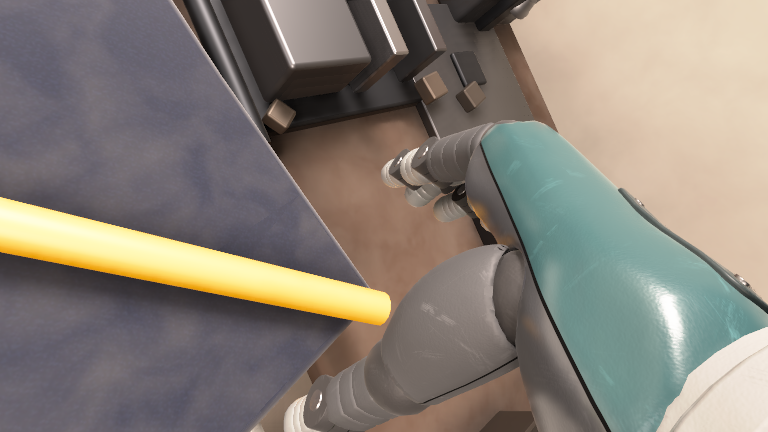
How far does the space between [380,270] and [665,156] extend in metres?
1.032

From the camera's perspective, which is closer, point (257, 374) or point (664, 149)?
point (257, 374)

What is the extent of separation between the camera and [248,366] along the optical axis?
0.285 metres

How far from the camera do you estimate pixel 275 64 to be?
368 millimetres

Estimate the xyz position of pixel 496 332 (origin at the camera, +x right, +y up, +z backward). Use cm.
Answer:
(2.4, -2.5, -9.5)

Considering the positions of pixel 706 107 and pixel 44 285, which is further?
pixel 706 107

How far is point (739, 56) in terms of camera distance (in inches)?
38.88

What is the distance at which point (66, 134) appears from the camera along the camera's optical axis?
0.852 ft

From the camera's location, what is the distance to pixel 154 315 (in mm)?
261

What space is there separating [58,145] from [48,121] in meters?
0.015

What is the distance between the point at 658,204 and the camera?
119.5 centimetres

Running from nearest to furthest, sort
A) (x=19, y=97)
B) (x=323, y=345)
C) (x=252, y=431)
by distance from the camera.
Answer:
(x=19, y=97), (x=252, y=431), (x=323, y=345)

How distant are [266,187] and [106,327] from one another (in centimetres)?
13.6

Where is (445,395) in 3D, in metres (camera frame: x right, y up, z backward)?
(0.015, -0.045, -0.112)

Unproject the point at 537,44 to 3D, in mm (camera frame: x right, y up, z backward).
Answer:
(446, 498, -1299)

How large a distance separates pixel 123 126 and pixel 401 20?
31.0cm

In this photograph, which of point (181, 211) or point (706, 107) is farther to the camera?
point (706, 107)

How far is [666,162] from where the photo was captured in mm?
1152

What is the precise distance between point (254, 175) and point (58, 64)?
0.432 feet

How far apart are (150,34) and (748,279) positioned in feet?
4.436

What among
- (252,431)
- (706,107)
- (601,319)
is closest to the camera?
(601,319)

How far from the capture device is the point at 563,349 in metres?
0.076

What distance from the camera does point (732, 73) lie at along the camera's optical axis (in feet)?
3.297
